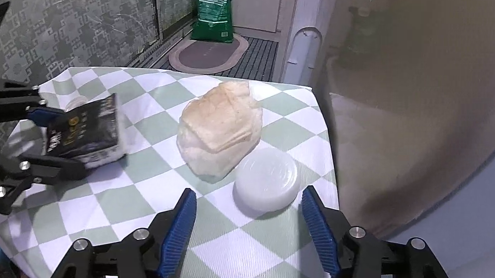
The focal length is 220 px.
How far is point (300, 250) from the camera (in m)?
0.10
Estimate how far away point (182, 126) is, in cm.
15.9
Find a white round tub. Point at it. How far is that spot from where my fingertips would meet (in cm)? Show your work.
Where the fingertips would meet: pixel (250, 193), depth ≈ 12.9 cm
White round tub: pixel (266, 180), depth ≈ 12.5 cm
Forward = object depth - fingertip depth = 12.5 - 12.9 = -0.4 cm
Right of the fingertips ≈ 0.9 cm
Down from the fingertips ≈ -0.9 cm
Total distance = √(forward² + right² + down²) = √((-0.4)² + 0.9² + (-0.9)²) = 1.3 cm
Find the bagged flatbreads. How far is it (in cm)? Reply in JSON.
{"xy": [220, 124], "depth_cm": 14.5}
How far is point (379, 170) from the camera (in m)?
0.09
